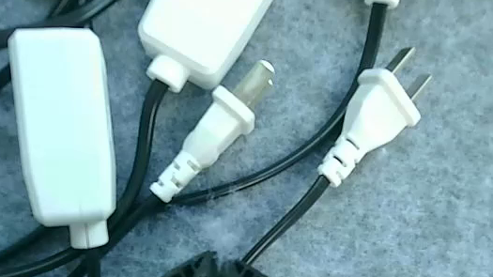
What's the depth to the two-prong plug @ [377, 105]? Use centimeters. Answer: about 13.5 centimeters
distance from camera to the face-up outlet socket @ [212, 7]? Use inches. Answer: about 5.0 inches
